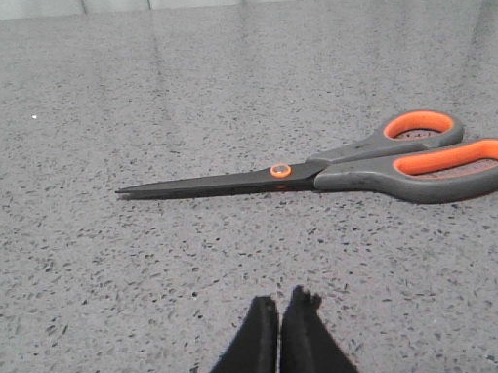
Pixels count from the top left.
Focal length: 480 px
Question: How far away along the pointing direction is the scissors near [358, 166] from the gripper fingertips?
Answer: 13.0 centimeters

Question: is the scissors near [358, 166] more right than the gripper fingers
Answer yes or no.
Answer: Yes

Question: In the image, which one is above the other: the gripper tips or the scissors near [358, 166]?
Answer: The scissors near [358, 166]

